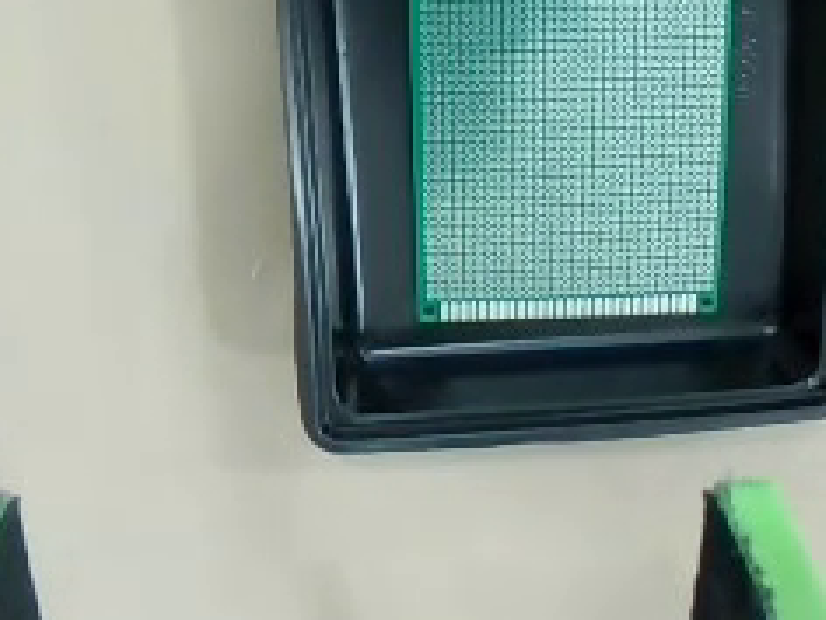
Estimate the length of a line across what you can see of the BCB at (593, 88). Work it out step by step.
True span ≈ 8.1 cm
Edges: (409, 91), (731, 86)
Apparent span = √((731 - 409)² + (91 - 86)²) = 322 px
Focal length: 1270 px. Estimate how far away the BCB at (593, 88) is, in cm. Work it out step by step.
Distance = focal length × true span / apparent span = 1270 × 8.1 / 322 = 31.9 cm
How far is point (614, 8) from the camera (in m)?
0.303
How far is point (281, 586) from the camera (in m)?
0.358
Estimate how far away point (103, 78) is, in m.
0.314
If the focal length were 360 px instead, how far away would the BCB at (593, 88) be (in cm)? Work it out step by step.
Distance = focal length × true span / apparent span = 360 × 8.1 / 322 = 9.1 cm
